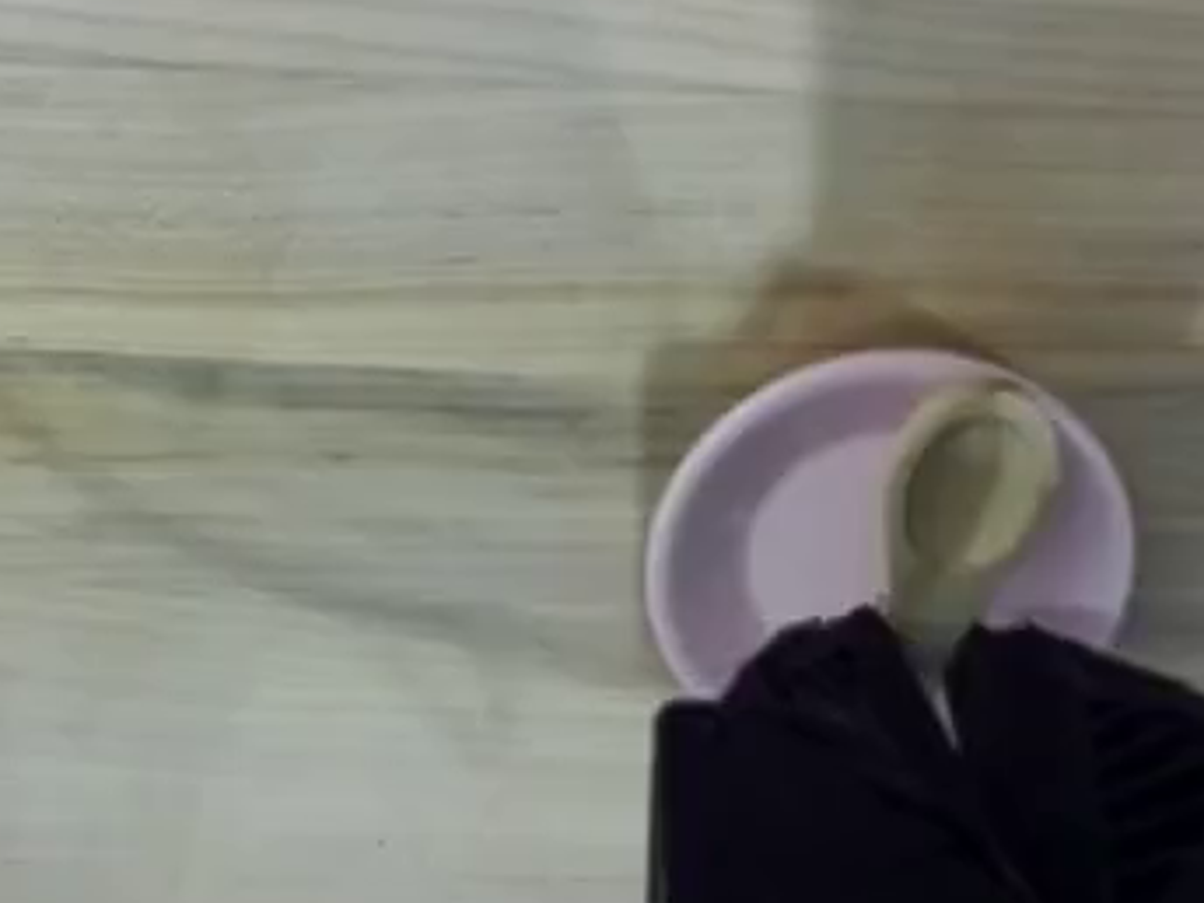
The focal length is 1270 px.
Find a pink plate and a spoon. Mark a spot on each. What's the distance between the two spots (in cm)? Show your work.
Pink plate: pixel (764, 551), depth ~ 21.5 cm
Spoon: pixel (974, 453), depth ~ 20.7 cm
Offset across the image ~ 3.7 cm
Depth offset = 21.5 - 20.7 = 0.8 cm
Straight-line distance = sqrt(offset across the image**2 + depth offset**2) = sqrt(3.7**2 + 0.8**2) = 3.8 cm
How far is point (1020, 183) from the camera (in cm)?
18.9
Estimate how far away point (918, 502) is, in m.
0.210
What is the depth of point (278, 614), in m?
0.231
